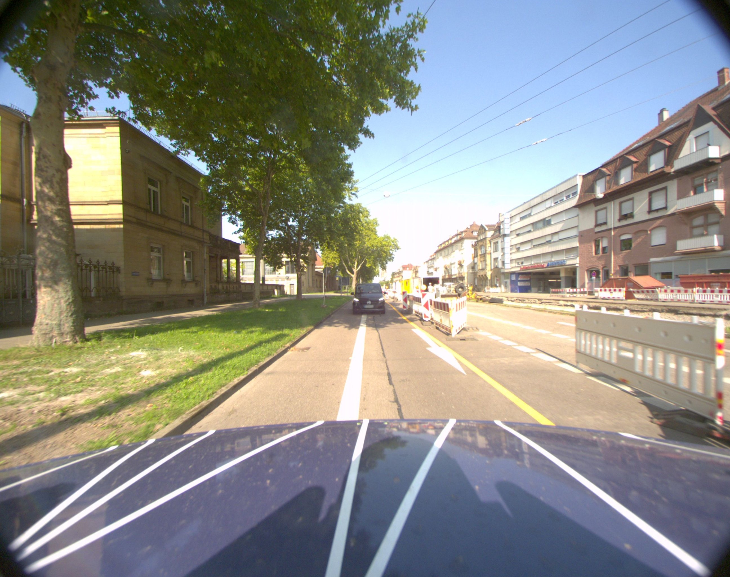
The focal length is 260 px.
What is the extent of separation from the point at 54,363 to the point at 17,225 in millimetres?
13549

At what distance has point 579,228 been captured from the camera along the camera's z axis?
3395 cm

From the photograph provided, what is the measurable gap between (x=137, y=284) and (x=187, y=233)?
5.23 meters

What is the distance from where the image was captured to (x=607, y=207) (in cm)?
2995

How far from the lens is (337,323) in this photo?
40.2 feet

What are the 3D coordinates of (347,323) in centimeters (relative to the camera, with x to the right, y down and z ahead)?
(-89, 154, 1217)

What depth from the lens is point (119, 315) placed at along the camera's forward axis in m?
12.5

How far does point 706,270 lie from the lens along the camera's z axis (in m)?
21.4

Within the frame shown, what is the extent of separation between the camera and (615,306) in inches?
672

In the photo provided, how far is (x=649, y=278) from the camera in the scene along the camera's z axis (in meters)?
22.6

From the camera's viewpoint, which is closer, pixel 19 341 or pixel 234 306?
pixel 19 341

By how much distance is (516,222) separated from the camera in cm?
4798

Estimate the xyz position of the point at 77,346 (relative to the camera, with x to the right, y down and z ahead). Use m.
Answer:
(-6.17, 1.18, 5.48)

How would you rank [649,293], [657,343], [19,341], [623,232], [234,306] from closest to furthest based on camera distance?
[657,343] < [19,341] < [234,306] < [649,293] < [623,232]

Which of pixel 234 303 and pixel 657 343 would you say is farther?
pixel 234 303

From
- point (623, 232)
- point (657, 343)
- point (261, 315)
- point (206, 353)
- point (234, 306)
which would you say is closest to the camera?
point (657, 343)

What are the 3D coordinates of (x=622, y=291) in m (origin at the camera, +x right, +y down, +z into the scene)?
(22.71, 0.00, 22.71)

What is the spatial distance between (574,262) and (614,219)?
7057mm

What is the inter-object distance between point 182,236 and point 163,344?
42.9 ft

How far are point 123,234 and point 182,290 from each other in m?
4.84

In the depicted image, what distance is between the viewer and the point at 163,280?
15319mm

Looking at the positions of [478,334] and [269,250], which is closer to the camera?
[478,334]

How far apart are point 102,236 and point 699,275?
37.3 metres
